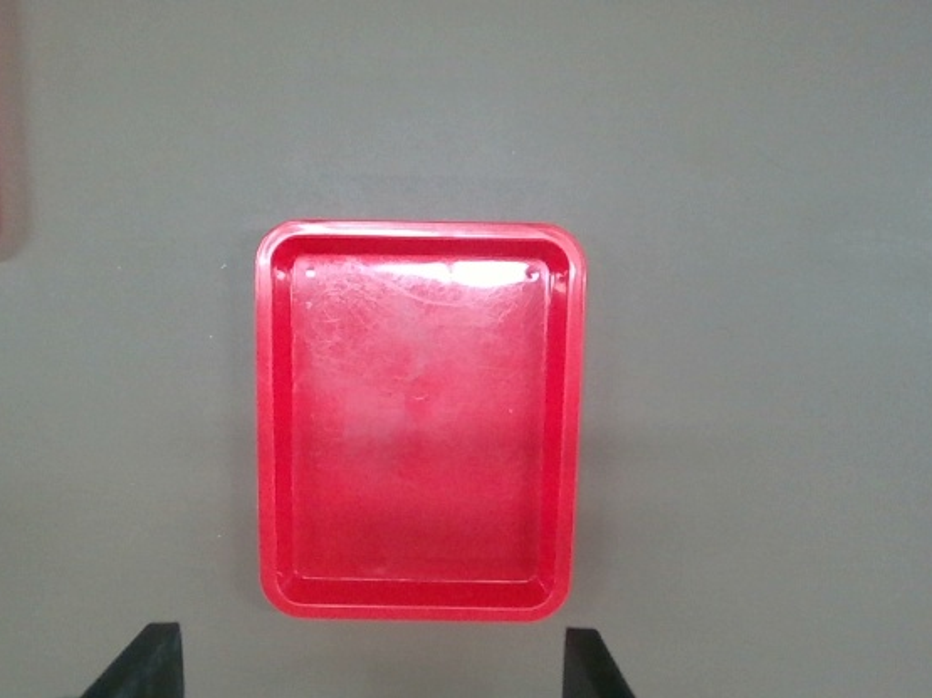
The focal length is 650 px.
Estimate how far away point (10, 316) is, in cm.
55.5
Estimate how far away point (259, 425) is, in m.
0.535
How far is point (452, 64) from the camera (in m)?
0.528
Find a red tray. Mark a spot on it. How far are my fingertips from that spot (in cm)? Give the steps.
Where the fingertips would meet: at (379, 641), depth ≈ 16.4 cm
Red tray: at (420, 344), depth ≈ 55.5 cm
Ahead = object depth − fingertip depth = 55.5 − 16.4 = 39.1 cm
Right of the fingertips ≈ 0.9 cm
Down from the fingertips ≈ -11.1 cm
Distance = √(ahead² + right² + down²) = √(39.1² + 0.9² + (-11.1)²) = 40.7 cm
